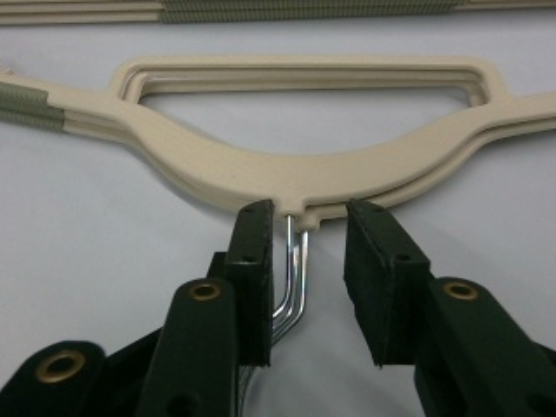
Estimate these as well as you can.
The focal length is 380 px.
Q1. If I'm looking through this camera, how far away is pixel (134,207)?
A: 14.3 centimeters B: 6.5 centimeters
A1. A

Q2. Estimate the distance that separates pixel (96,112) and pixel (247,146).
A: 11.1 centimeters B: 2.0 centimeters C: 3.6 centimeters D: 6.3 centimeters
A2. D

Q3. How far does the camera sit from pixel (96,112)?
A: 5.1 centimeters B: 8.8 centimeters C: 15.3 centimeters
A3. C

Q4. Does the camera see pixel (21,42) at a greater distance than pixel (471,216)?
A: No B: Yes
A4. B

Q5. Pixel (410,158) is how far from pixel (18,306)?
A: 69.4 centimeters B: 14.4 centimeters C: 31.6 centimeters
A5. B

